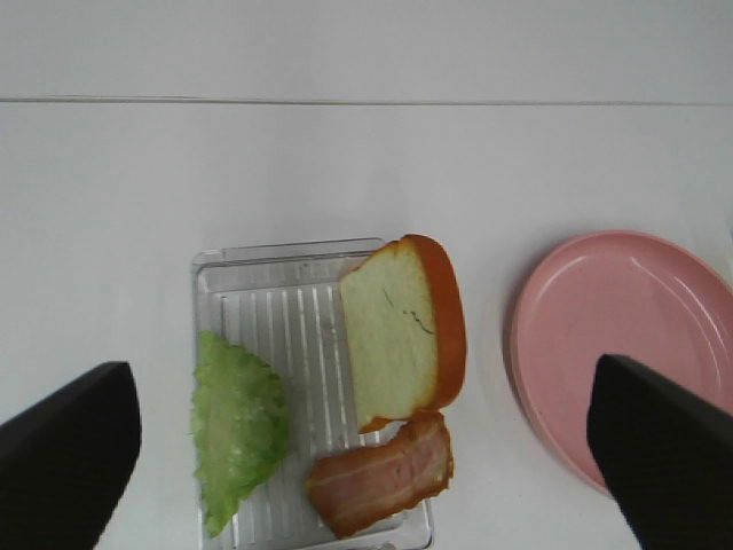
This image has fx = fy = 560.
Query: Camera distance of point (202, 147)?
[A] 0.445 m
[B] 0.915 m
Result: [A] 0.445 m
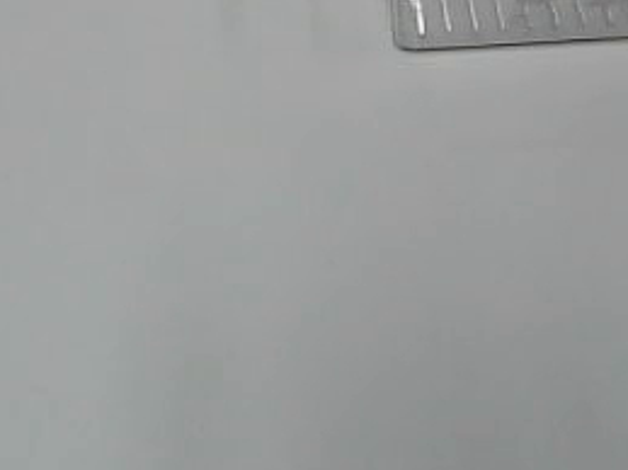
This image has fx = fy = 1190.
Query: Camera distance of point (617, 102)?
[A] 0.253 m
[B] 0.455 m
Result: [B] 0.455 m
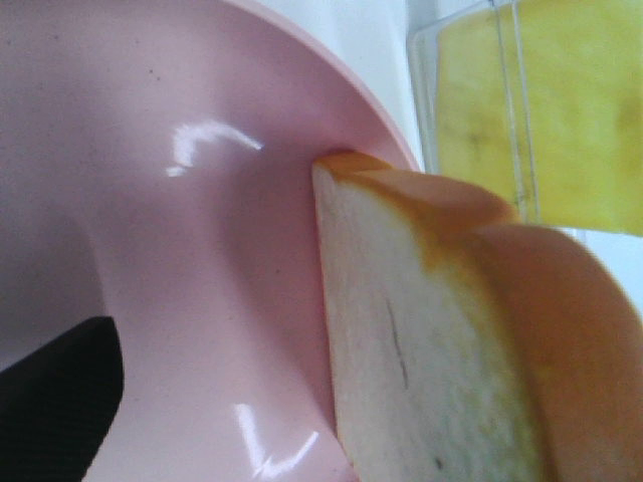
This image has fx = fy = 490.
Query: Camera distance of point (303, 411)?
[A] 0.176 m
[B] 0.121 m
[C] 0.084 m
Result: [A] 0.176 m
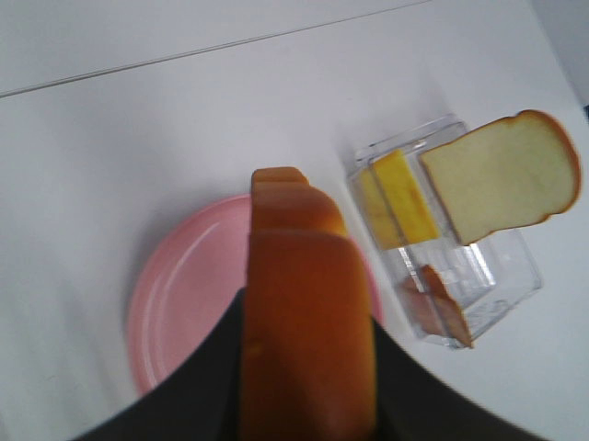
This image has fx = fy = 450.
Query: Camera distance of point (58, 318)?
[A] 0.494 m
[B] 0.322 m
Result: [B] 0.322 m
